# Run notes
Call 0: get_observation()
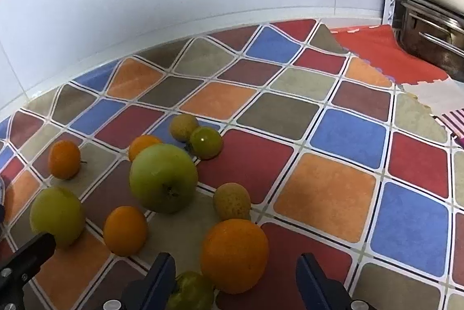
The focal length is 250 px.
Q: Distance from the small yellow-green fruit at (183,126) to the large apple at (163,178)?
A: 7.8 centimeters
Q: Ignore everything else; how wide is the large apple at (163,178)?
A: 4.8 centimeters
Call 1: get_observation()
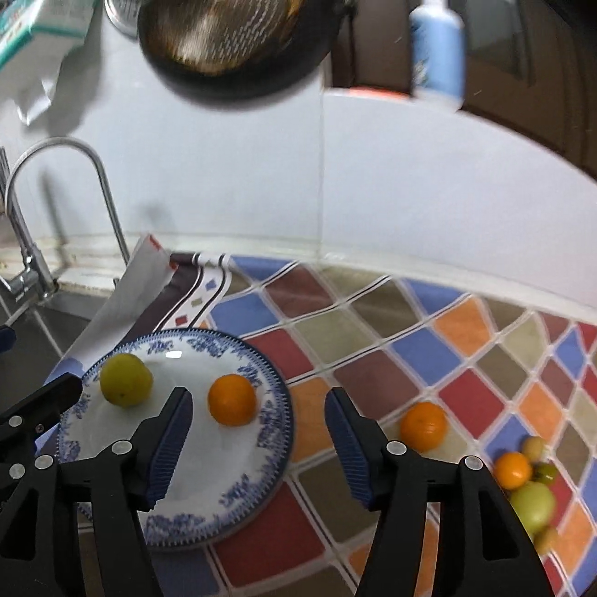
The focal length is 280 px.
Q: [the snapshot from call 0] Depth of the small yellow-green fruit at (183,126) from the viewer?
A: 21.6 centimeters
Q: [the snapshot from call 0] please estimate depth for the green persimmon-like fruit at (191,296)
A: 12.4 centimeters
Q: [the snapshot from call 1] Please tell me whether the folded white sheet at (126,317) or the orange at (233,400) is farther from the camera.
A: The folded white sheet
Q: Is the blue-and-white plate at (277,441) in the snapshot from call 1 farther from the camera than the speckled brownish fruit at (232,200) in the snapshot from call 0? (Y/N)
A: Y
